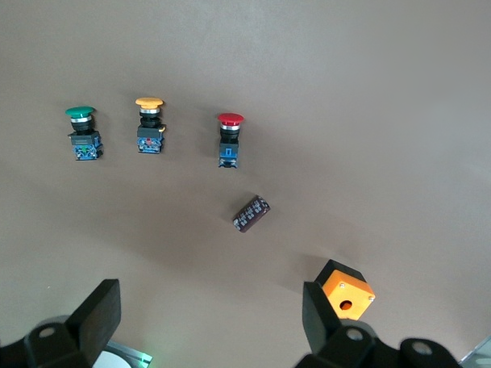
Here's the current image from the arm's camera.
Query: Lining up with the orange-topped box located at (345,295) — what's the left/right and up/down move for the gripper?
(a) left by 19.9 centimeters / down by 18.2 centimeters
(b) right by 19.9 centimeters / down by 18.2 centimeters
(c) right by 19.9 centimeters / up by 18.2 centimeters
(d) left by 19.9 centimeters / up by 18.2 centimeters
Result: (b)
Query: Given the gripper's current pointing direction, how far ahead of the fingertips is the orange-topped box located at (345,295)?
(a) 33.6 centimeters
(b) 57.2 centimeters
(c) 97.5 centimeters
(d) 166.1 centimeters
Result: (a)
